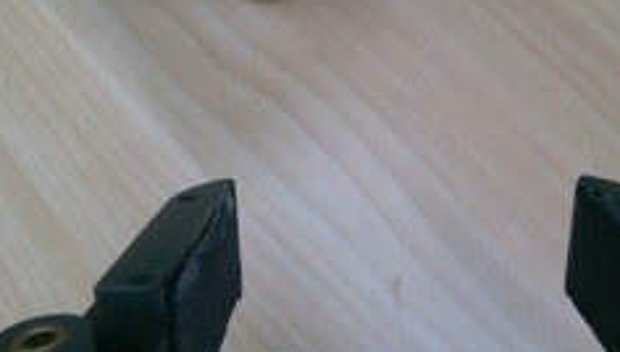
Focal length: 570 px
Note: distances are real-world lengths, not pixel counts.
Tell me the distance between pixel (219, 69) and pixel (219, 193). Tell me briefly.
Just about 0.113 m.
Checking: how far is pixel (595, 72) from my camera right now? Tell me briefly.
The depth is 0.225 m.
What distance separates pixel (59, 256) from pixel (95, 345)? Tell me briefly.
I get 0.108 m.
